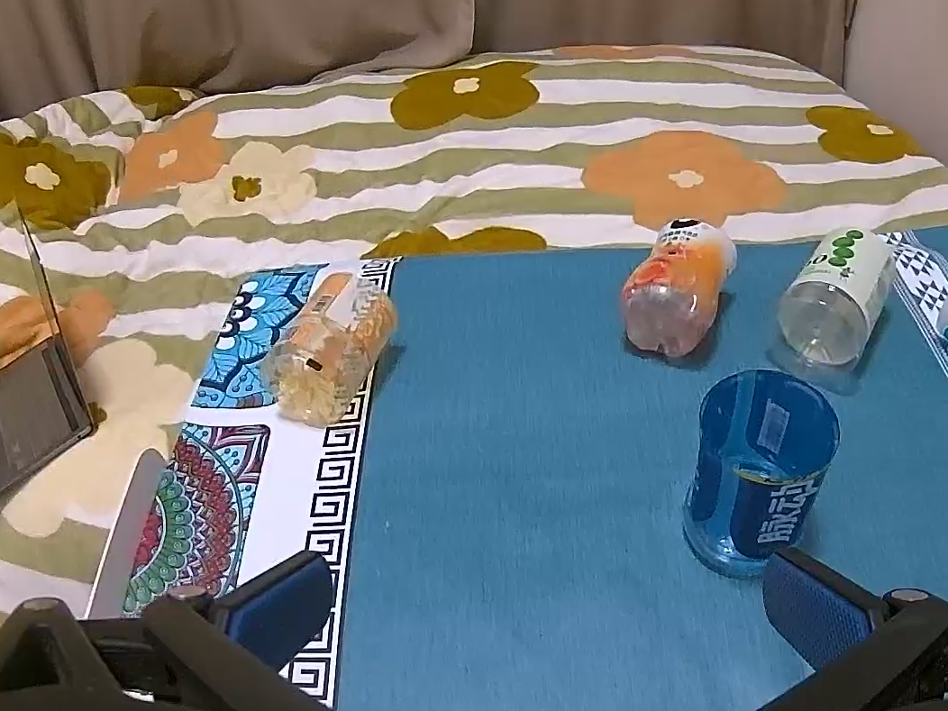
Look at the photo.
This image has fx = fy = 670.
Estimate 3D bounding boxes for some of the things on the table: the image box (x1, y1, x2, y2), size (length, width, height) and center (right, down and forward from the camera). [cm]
- clear plastic bottle: [263, 271, 398, 426], [8.1, 4.9, 5.9], [-8.2, 0.2, 40.9] cm

